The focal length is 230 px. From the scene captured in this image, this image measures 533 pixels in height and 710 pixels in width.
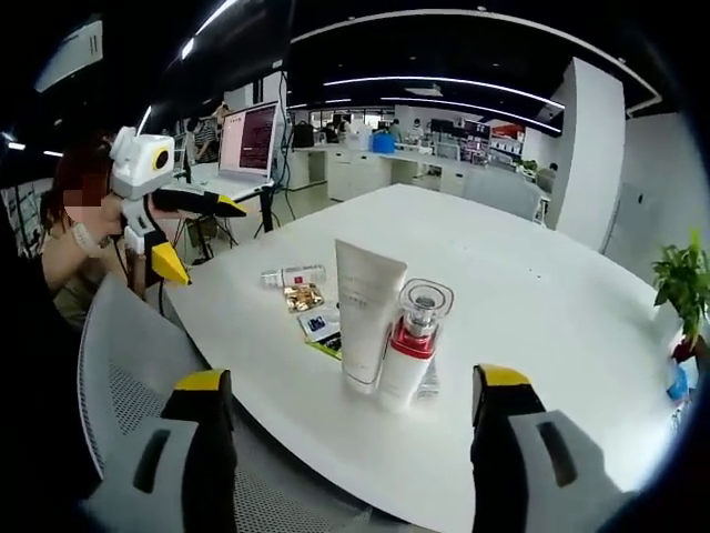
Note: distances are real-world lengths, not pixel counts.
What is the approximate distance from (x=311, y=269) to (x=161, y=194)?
0.29 m

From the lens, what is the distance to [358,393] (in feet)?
0.83

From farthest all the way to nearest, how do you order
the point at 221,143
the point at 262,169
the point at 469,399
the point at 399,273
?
the point at 221,143
the point at 262,169
the point at 469,399
the point at 399,273

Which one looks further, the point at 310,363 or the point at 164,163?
the point at 310,363

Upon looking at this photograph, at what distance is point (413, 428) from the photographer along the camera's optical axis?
0.689ft

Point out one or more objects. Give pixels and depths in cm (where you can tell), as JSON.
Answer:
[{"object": "white tube", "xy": [368, 315], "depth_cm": 18.4}, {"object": "upright bottle", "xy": [413, 344], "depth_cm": 16.8}, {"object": "monitor", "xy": [251, 139], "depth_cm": 57.4}, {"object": "mesh office chair", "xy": [122, 366]}]

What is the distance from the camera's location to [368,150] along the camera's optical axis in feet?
8.96

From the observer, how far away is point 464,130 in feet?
12.62

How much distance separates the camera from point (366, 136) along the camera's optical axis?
2672 millimetres

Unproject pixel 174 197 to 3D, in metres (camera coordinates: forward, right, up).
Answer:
(0.212, -0.214, 0.082)

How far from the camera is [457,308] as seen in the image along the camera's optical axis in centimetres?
38.1

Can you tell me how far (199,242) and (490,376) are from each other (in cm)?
205.1

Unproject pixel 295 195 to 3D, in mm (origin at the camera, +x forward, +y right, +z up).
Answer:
(3357, -868, 1053)

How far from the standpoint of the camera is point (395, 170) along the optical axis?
2880 mm

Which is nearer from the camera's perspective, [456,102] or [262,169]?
[262,169]

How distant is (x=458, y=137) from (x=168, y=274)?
17.175 ft

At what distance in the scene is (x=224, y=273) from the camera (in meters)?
0.46

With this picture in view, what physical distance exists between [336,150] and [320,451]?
123.78 inches
